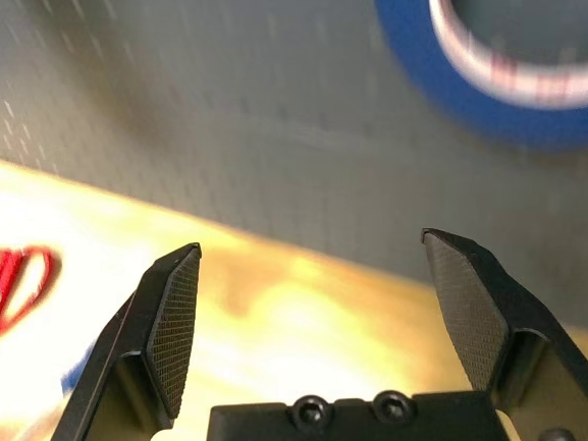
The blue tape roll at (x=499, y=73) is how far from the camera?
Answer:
approx. 162 mm
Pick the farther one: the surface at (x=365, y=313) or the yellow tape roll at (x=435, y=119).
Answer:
yellow tape roll not visible
